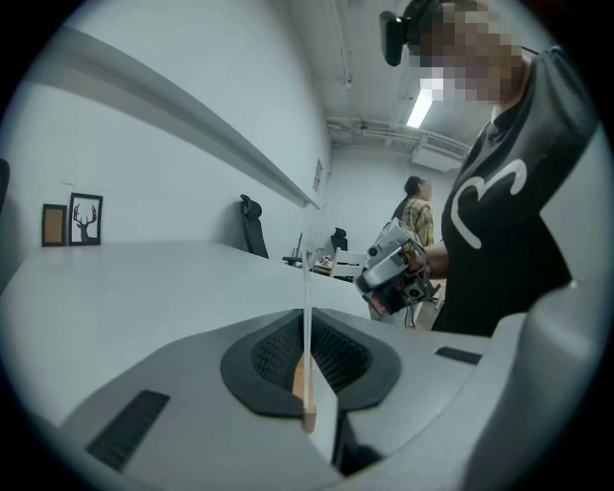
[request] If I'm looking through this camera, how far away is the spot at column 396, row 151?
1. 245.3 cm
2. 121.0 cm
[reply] 1. 245.3 cm
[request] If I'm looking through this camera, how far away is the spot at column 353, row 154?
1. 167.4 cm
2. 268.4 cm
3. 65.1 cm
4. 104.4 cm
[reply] 2. 268.4 cm
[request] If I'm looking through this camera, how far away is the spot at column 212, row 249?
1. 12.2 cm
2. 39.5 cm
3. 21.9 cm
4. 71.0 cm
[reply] 4. 71.0 cm
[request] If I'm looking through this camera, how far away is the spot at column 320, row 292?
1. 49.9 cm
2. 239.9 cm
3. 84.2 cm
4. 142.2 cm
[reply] 1. 49.9 cm
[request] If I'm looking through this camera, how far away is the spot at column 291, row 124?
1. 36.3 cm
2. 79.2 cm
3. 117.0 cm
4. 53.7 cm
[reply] 3. 117.0 cm
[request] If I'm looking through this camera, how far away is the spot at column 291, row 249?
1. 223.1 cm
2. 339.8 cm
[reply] 1. 223.1 cm
